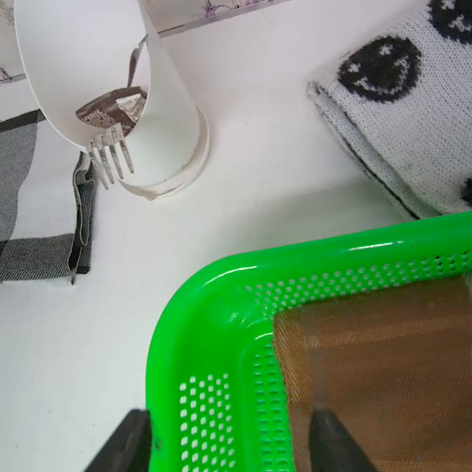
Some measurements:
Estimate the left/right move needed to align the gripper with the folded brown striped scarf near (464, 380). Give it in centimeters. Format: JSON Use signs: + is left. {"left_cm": -15}
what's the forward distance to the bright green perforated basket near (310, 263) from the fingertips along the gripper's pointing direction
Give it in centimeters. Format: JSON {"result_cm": 12}
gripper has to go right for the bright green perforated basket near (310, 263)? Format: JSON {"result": true}
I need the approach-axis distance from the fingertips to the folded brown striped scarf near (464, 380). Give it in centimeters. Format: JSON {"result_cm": 9}
